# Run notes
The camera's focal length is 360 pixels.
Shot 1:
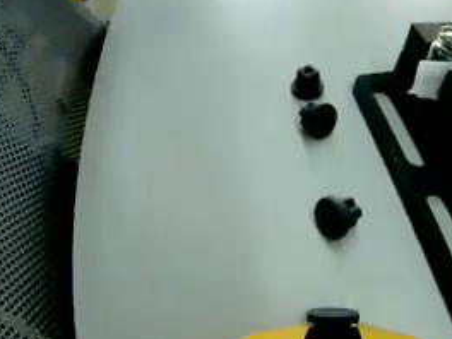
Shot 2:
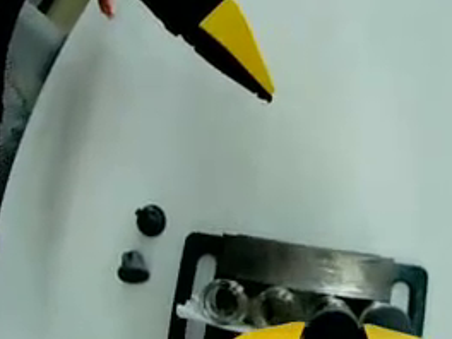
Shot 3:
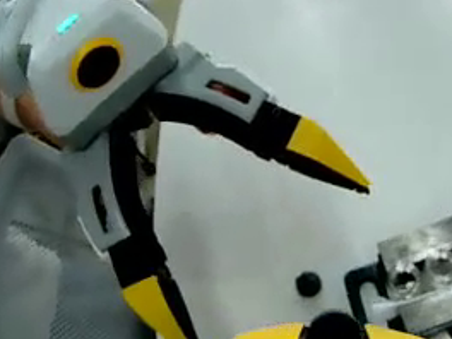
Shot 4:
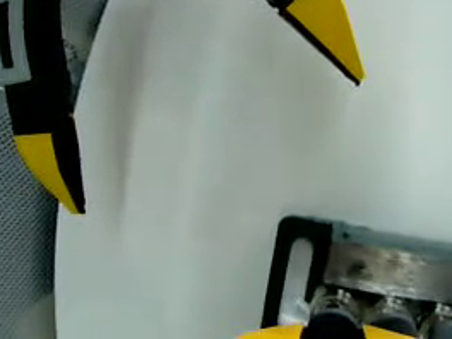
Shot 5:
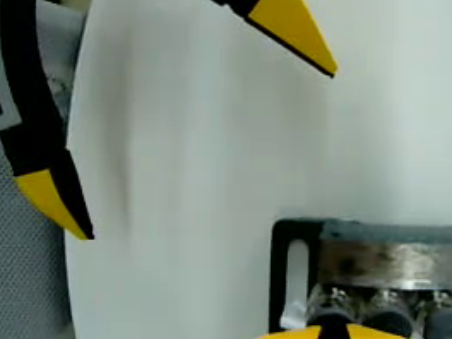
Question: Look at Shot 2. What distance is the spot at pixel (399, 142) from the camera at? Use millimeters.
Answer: ~209 millimeters

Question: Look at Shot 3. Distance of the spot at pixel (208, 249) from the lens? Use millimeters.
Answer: ~310 millimeters

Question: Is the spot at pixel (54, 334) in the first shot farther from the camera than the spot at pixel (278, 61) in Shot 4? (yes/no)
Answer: No

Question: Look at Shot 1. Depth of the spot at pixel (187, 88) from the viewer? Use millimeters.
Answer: ~218 millimeters

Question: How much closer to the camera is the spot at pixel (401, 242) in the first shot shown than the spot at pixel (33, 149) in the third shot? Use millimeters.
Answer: 165 millimeters

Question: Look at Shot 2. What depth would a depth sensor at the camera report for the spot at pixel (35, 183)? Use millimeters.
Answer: ~247 millimeters

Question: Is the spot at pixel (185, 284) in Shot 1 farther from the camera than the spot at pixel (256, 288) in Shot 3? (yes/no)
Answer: No

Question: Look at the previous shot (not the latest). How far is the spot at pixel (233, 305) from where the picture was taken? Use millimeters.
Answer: ~200 millimeters

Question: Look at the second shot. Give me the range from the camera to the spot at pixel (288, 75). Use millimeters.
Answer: ~239 millimeters

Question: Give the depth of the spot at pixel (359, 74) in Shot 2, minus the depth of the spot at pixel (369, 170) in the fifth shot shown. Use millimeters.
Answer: 51 millimeters

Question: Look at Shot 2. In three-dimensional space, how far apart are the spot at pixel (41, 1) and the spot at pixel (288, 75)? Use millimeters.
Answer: ~1631 millimeters

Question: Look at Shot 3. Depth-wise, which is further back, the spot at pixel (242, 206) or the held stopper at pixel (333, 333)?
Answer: The spot at pixel (242, 206)

